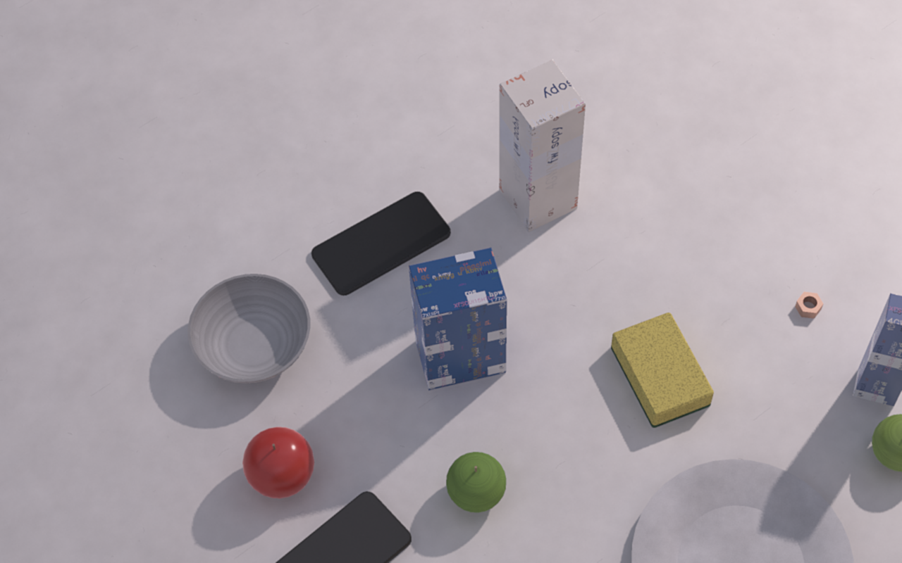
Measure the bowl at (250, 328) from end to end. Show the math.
Physical size ≈ 13.4 cm
Opposite edges: (188, 328), (309, 328)
Apparent size = 309 − 188 = 121 px
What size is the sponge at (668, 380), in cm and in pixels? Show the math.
Physical size ≈ 11.5 cm
Opposite edges: (638, 323), (686, 415)
Apparent size = √((686 − 638)² + (415 − 323)²) = 104 px
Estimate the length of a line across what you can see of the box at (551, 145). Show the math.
Physical size ≈ 9.7 cm
Opposite edges: (499, 145), (581, 146)
Apparent size = √((581 − 499)² + (146 − 145)²) = 82 px
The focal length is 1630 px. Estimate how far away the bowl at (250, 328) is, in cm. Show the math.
Depth = focal length × physical size ÷ apparent size = 1630 × 13.4 ÷ 121 = 180.5 cm
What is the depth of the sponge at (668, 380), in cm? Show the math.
Depth = focal length × physical size ÷ apparent size = 1630 × 11.5 ÷ 104 = 180.2 cm
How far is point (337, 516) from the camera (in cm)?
171.5
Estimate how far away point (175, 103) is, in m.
2.003
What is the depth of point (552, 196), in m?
1.856
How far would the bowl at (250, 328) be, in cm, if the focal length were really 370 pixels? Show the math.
Depth = focal length × physical size ÷ apparent size = 370 × 13.4 ÷ 121 = 41.0 cm
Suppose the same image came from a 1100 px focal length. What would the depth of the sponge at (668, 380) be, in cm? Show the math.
Depth = focal length × physical size ÷ apparent size = 1100 × 11.5 ÷ 104 = 121.6 cm
